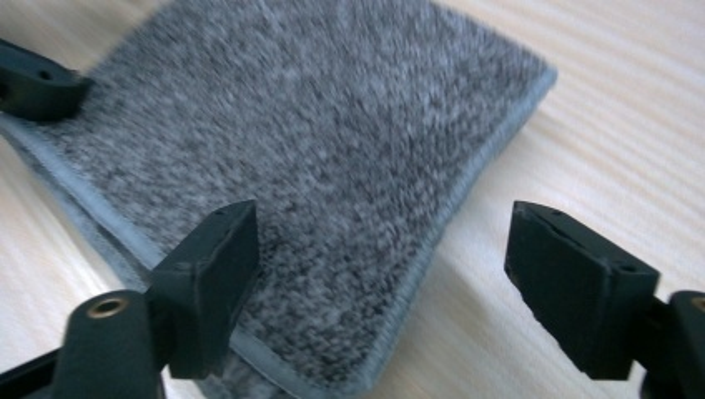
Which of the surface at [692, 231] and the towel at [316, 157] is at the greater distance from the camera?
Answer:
surface at [692, 231]
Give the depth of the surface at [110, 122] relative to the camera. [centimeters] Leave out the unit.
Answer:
10.4
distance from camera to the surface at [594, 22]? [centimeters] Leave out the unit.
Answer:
17.1
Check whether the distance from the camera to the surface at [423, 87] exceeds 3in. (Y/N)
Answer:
Y.
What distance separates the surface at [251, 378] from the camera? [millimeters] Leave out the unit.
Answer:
81
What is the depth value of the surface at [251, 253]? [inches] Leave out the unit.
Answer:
3.2
